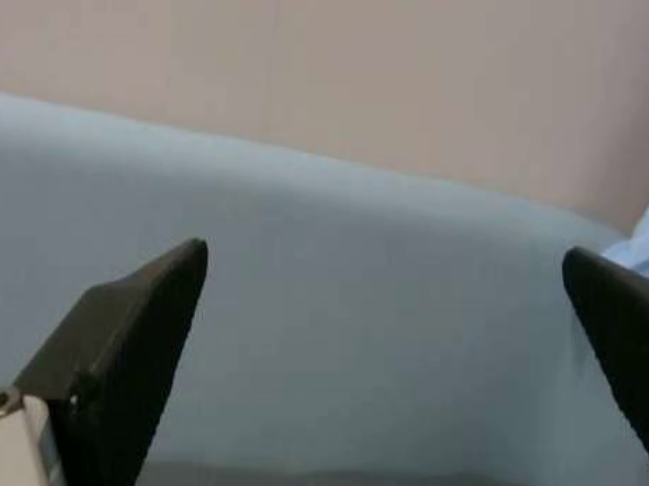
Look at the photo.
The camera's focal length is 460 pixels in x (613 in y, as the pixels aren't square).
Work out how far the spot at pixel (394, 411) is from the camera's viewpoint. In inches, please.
29.9 in
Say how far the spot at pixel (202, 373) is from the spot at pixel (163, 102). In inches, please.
12.4 in
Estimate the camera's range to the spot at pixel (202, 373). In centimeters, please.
71.5 cm
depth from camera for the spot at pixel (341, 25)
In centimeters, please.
69.0 cm
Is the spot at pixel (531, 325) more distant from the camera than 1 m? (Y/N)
N
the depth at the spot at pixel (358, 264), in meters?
0.708 m
